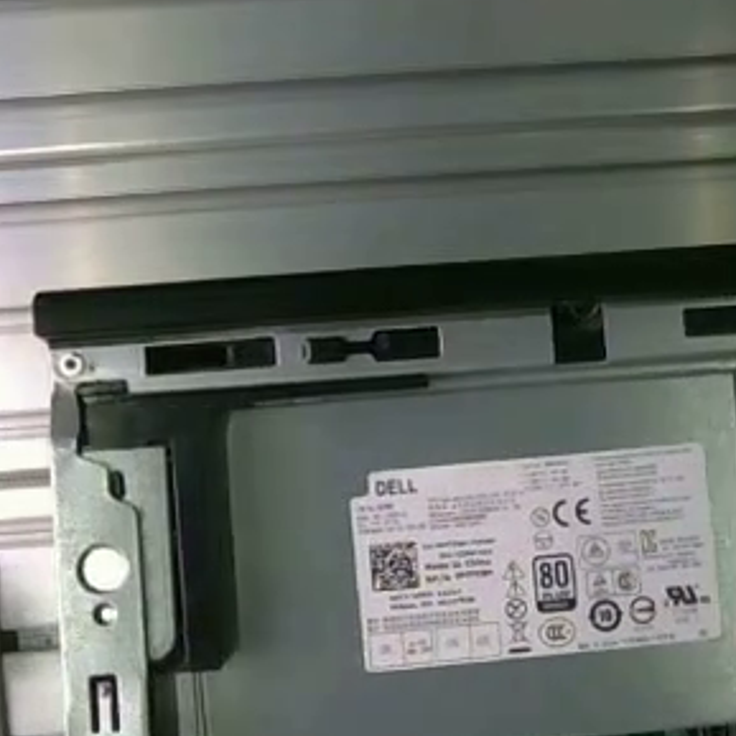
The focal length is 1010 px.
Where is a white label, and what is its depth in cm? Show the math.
Position in the image: (543, 556)
Edge pixels: (356, 574), (714, 540)
Apparent size = sqrt((714 - 356)**2 + (574 - 540)**2) = 360 px
True size ~ 7.7 cm
Distance from the camera = focal length * true size / apparent size = 1010 * 7.7 / 360 = 21.6 cm
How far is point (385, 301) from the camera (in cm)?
20.6
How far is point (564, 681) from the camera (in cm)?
21.6
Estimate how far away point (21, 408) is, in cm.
37.3
